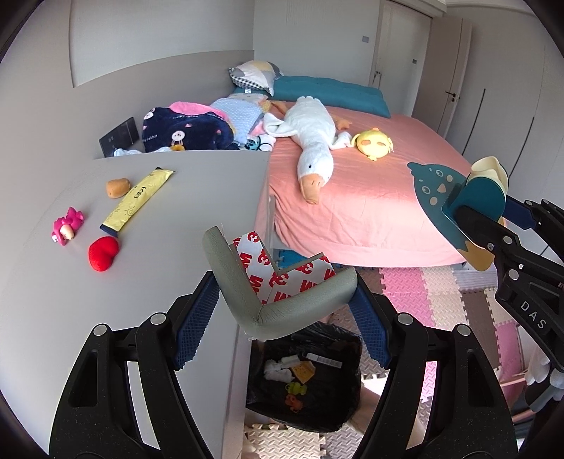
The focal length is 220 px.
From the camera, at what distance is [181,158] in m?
0.378

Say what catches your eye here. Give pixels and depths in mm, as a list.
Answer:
- black bin bag (310, 381): 680 mm
- grey corner guard (283, 304): 86 mm

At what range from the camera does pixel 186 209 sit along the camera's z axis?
0.920 ft

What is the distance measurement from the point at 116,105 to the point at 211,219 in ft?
1.860

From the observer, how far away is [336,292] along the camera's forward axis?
0.091m

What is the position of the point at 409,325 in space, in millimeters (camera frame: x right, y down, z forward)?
(48, 38, 66)

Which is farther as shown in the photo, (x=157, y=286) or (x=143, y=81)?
(x=143, y=81)

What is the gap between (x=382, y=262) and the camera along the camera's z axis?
103.7cm

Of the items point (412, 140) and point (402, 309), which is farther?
point (412, 140)

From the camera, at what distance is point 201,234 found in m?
0.250

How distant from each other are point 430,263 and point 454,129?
2.025 metres

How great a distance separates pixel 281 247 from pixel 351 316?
18.40 inches

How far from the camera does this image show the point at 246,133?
0.828m

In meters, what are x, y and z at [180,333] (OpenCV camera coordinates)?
(-0.037, 0.039, 0.065)

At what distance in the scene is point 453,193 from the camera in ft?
0.443

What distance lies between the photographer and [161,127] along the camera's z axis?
1.783 feet

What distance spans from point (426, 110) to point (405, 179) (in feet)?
8.044

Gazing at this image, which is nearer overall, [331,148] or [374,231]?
[374,231]
